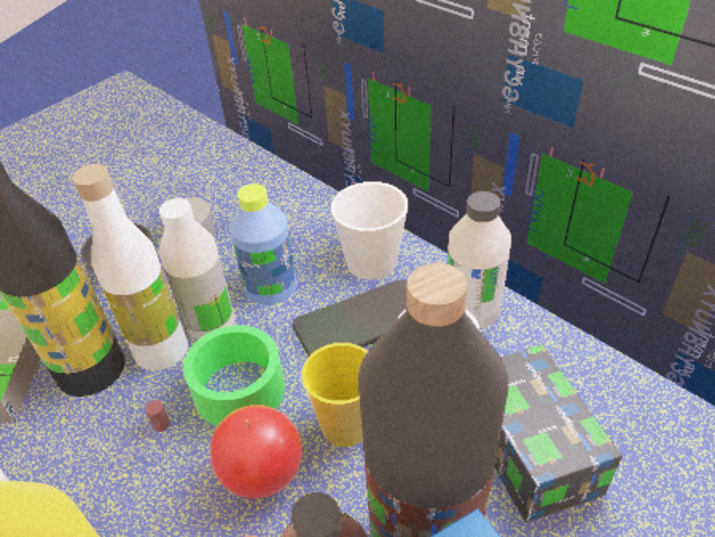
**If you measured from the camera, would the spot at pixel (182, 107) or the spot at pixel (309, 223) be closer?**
The spot at pixel (309, 223), it seems.

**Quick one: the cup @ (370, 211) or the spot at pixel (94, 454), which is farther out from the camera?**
Probably the cup @ (370, 211).

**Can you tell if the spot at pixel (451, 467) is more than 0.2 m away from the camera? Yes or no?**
yes

